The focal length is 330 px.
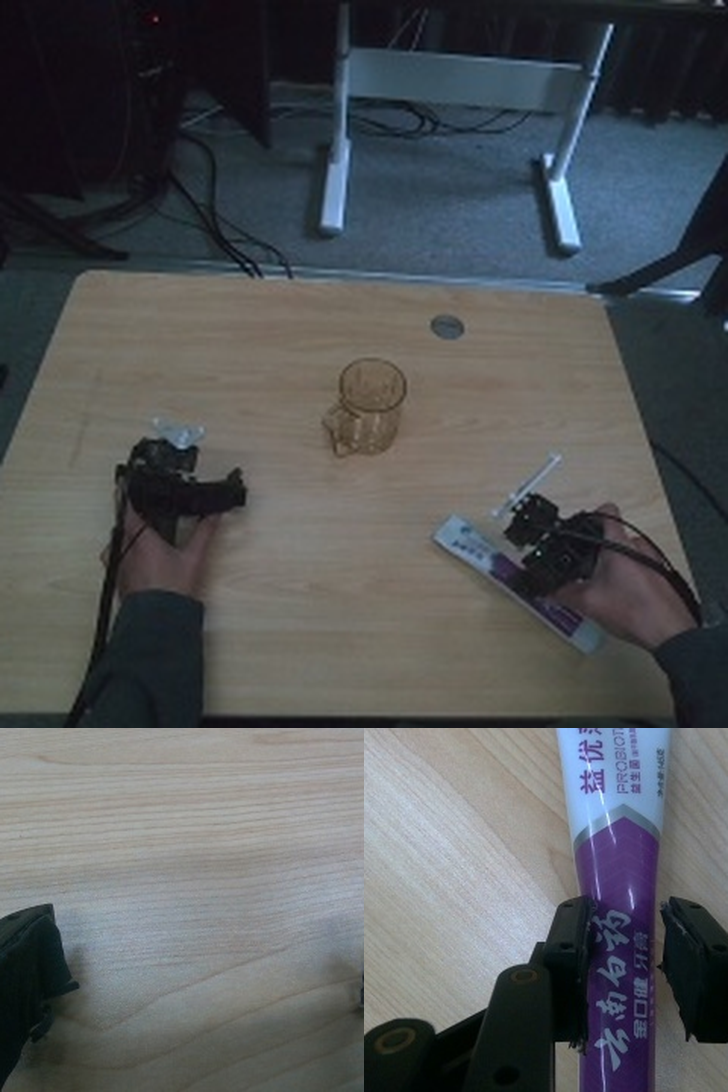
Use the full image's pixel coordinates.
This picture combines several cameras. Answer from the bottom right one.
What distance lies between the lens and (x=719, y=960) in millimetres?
68

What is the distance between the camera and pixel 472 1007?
0.478ft

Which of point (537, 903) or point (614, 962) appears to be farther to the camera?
point (537, 903)

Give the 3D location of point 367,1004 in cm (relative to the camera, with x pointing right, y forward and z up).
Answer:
(-7.4, 15.1, -4.0)

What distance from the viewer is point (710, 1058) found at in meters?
0.135

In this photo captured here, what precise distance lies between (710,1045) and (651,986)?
0.065 m

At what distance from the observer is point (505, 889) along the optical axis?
0.448 ft

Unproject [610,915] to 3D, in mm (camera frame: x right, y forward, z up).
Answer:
(21, 106, -2)

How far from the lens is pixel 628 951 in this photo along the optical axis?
105 mm

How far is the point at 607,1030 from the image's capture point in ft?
0.349

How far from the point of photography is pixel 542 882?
0.134 meters

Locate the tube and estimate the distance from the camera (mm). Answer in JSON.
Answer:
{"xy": [619, 916], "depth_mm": 105}

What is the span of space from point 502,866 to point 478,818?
21 millimetres

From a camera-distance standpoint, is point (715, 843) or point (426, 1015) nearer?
point (715, 843)

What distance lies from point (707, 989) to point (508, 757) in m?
0.109

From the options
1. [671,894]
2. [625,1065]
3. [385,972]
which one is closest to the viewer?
[625,1065]

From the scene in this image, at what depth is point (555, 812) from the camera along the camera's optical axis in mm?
129
